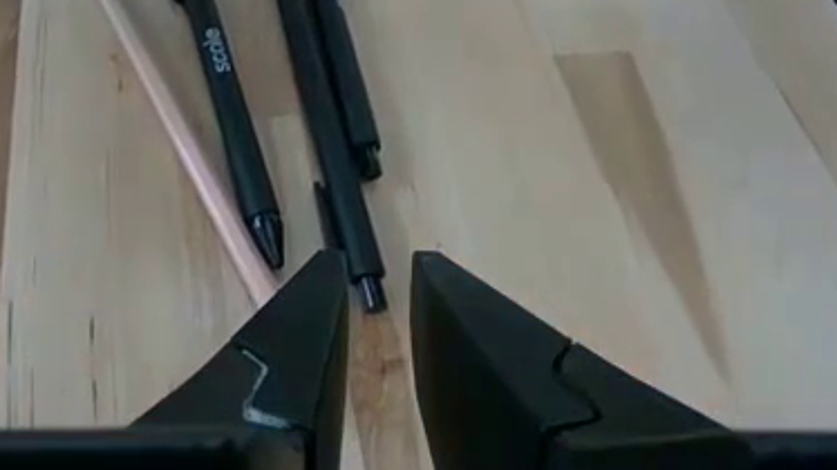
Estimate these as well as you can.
<question>How far does the hand have to reach forward to get level with the pale pencil at 254,269 in mm? Number only.</question>
<answer>77</answer>
<question>How far to the side of the end effector does the pale pencil at 254,269 lie in mm?</question>
<answer>29 left</answer>
